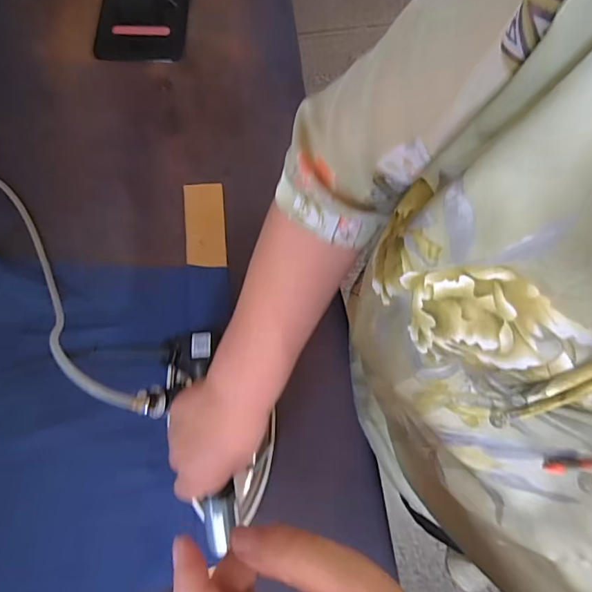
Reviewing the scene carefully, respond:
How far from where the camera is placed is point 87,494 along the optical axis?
1.827 feet

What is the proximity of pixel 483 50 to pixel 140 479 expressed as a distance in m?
0.559

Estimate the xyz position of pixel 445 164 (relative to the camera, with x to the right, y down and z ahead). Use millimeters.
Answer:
(80, -73, 247)

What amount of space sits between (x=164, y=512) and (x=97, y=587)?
0.322 feet

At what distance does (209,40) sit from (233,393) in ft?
1.896

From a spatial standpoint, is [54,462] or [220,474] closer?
[220,474]

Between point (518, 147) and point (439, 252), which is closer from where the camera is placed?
point (518, 147)

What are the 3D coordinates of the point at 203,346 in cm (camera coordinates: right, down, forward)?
(-9.3, 4.7, 45.2)

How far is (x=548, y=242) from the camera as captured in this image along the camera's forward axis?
8.07 inches

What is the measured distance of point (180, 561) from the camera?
0.214 meters

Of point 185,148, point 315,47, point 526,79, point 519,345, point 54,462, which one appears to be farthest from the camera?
point 315,47

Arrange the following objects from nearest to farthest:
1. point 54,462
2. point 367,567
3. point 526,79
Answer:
point 526,79
point 367,567
point 54,462

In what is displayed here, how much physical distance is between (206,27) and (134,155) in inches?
10.35

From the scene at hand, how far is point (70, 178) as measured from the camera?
24.02 inches

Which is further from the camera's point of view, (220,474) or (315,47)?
(315,47)

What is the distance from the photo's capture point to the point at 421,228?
244 mm

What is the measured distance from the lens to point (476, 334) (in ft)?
0.753

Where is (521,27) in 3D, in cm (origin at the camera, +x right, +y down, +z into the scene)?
(9.4, -11.3, 18.6)

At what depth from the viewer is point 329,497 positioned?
537 millimetres

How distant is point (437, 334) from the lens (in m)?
0.246

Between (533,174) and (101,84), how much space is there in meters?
0.655

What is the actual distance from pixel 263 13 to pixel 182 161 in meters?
0.303

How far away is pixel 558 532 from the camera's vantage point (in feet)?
0.753
